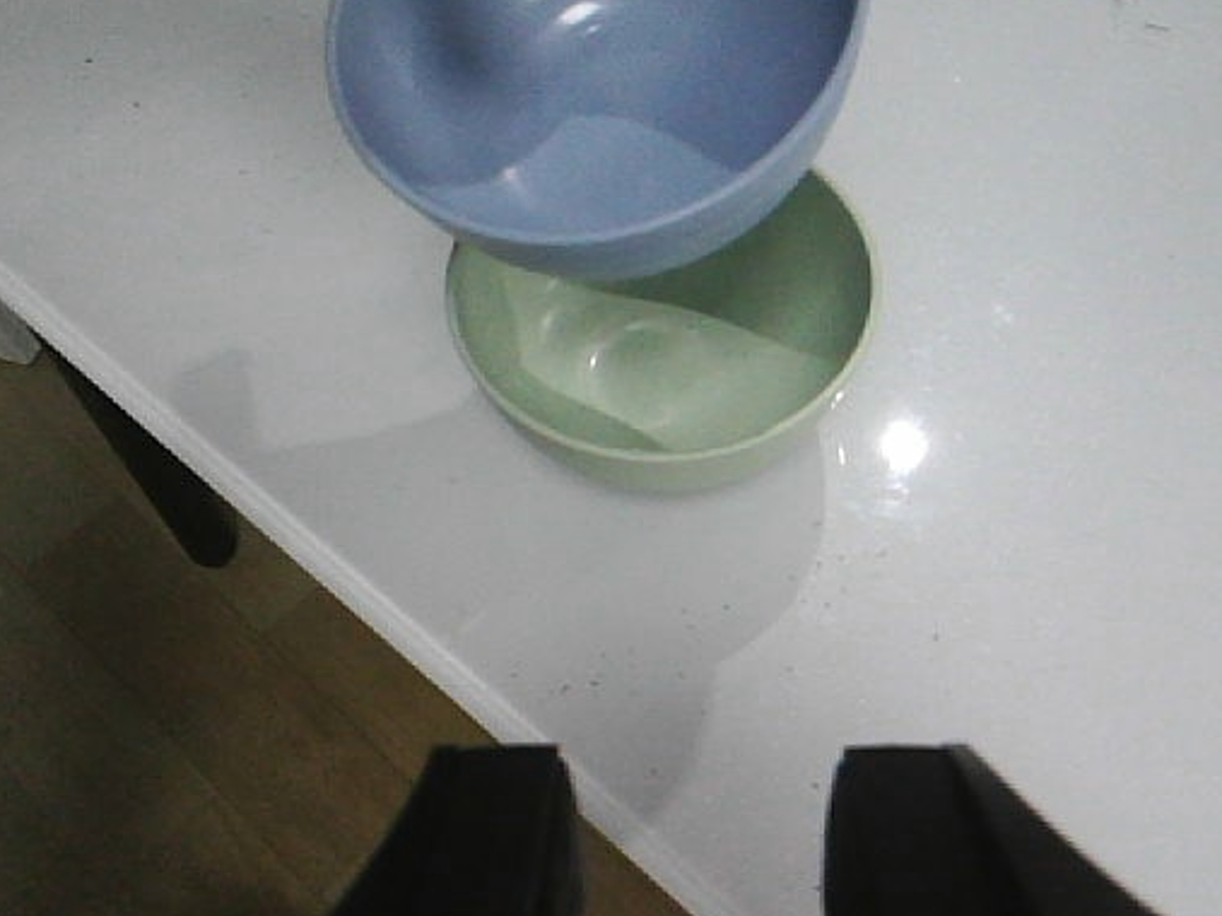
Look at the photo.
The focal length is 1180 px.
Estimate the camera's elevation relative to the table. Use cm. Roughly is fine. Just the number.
34
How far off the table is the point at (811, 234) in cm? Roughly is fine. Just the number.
5
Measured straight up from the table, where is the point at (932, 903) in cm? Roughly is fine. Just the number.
25
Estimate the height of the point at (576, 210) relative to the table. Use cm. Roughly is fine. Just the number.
8
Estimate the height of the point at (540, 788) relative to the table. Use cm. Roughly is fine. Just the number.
24
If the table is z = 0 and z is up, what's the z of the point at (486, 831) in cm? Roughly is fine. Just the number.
25
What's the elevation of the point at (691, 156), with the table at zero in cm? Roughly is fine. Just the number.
9
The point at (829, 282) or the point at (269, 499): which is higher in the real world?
point at (829, 282)
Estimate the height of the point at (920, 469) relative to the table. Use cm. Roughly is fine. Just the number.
0
